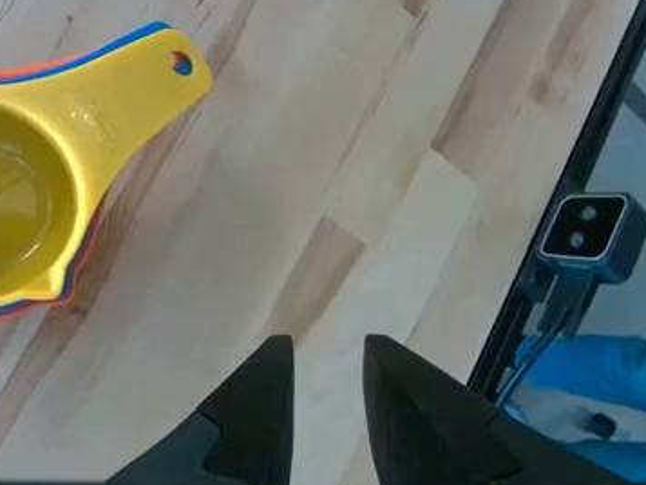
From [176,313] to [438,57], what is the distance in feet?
0.685

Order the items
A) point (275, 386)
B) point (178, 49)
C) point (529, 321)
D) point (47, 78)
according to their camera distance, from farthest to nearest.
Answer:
point (529, 321) → point (178, 49) → point (47, 78) → point (275, 386)

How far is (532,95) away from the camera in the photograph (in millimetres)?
380

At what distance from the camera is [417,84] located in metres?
0.340

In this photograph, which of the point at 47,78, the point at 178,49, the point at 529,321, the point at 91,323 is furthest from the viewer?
the point at 529,321

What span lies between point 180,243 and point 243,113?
7.3 cm

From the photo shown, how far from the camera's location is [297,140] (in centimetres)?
30.6

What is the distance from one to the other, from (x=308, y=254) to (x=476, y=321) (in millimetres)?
119

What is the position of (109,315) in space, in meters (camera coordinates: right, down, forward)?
(-0.099, 0.034, 0.262)

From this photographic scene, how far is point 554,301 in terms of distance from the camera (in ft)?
1.162

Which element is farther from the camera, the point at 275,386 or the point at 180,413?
the point at 180,413

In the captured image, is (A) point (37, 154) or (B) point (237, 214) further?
(B) point (237, 214)

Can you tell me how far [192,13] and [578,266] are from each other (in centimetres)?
25.2

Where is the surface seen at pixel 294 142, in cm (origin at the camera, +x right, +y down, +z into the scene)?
(-1.6, -5.2, 30.5)

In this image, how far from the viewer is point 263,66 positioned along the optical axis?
0.298 meters

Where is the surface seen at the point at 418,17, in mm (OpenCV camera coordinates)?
(53, -128, 341)

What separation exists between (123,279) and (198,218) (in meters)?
0.046

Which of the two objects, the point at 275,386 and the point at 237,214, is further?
the point at 237,214

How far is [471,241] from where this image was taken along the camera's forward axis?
0.356 meters

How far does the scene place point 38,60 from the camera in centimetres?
25.0

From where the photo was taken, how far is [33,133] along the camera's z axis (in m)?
0.199

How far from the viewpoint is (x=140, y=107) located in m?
0.213
